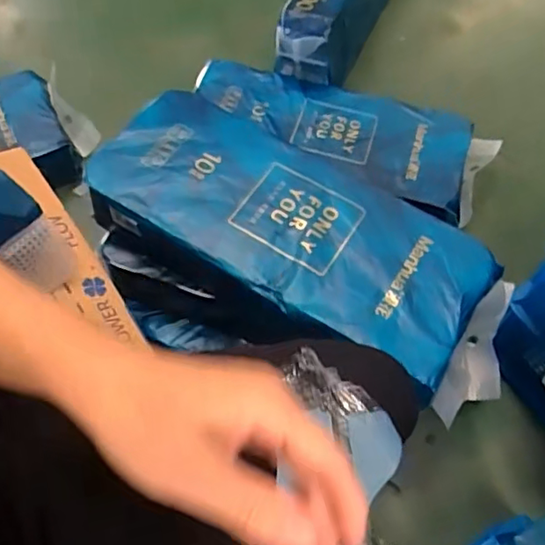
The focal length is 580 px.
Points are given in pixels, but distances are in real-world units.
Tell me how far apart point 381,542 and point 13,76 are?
3.635 feet

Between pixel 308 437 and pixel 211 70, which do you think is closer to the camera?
pixel 308 437

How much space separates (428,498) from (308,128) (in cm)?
69.3

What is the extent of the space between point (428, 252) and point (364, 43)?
2.755 ft

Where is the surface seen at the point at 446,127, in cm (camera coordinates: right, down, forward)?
(33.3, -27.6, 110.5)

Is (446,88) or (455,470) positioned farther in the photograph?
(446,88)

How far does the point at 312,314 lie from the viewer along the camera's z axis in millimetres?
725

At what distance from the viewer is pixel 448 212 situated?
1.036m

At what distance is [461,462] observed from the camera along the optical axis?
0.958 metres

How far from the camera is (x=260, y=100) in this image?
1149 millimetres

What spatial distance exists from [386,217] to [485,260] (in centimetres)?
14.1

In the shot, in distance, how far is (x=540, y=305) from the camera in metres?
0.855

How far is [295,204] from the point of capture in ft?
2.597

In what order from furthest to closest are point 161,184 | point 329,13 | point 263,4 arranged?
point 263,4 > point 329,13 > point 161,184

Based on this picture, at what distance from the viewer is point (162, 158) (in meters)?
0.826

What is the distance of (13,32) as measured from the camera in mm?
1457

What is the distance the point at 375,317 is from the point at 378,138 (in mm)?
494

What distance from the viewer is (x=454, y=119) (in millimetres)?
1124

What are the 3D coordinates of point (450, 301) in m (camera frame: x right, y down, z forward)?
(0.223, 0.036, 0.725)

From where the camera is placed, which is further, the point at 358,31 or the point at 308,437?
the point at 358,31

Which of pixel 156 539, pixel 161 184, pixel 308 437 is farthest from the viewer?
pixel 161 184

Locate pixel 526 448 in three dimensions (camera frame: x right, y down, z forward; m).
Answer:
(0.409, 0.283, 0.930)

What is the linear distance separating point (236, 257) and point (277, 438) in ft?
1.780
